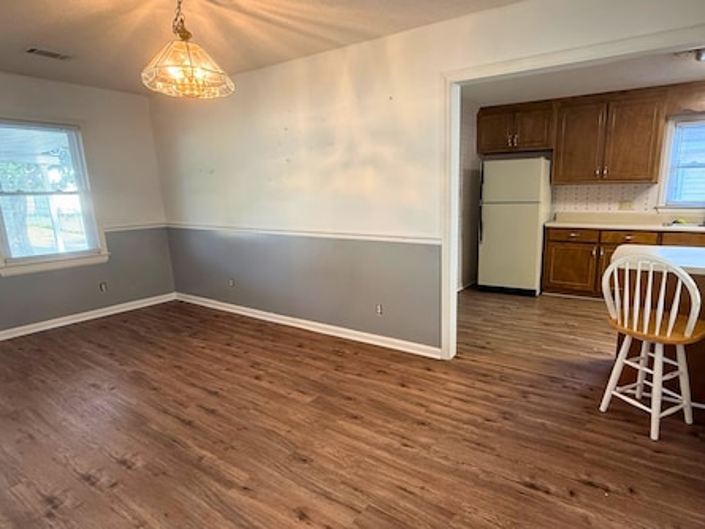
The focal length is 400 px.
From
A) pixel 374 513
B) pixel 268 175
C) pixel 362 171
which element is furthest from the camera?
pixel 268 175

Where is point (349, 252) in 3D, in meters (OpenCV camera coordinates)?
(0.00, -0.10, 3.68)

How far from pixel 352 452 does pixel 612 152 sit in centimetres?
447

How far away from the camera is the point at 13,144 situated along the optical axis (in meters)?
4.43

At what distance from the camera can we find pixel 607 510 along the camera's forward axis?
157cm

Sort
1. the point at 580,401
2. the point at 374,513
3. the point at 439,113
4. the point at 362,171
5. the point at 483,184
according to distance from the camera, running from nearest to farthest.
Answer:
the point at 374,513 → the point at 580,401 → the point at 439,113 → the point at 362,171 → the point at 483,184

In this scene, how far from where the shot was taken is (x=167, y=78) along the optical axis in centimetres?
248

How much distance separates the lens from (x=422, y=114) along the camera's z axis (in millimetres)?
3033

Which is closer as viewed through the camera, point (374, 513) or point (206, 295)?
point (374, 513)

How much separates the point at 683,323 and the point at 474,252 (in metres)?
3.58

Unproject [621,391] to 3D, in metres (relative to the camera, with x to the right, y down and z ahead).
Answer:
(1.72, 0.81, 2.34)

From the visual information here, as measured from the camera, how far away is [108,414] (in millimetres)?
2759

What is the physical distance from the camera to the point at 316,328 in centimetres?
406

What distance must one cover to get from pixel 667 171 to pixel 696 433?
11.7 feet

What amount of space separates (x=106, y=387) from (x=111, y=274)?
2.29 metres

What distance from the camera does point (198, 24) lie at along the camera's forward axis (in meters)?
3.02

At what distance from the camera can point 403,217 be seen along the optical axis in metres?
3.27

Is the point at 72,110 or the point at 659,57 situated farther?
the point at 72,110

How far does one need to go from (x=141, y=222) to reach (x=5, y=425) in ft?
9.81

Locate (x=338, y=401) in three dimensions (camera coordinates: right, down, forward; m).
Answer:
(-0.07, 0.91, 2.68)

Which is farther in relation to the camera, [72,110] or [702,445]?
[72,110]

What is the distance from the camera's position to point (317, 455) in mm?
2143

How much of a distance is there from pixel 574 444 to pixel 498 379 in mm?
793
